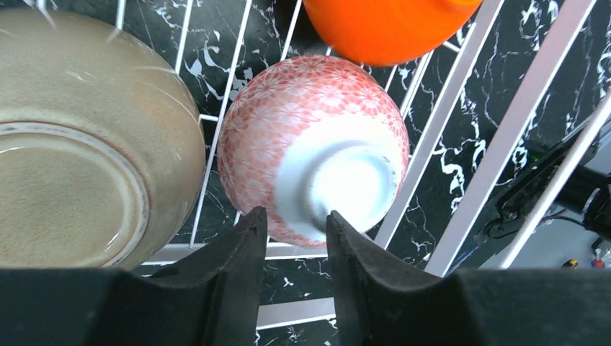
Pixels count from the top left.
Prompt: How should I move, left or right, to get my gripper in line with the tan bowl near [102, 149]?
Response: left

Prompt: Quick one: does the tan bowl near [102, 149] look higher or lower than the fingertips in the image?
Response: higher

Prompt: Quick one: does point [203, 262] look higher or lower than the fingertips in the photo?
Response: lower

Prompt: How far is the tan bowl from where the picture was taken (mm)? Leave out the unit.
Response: 97

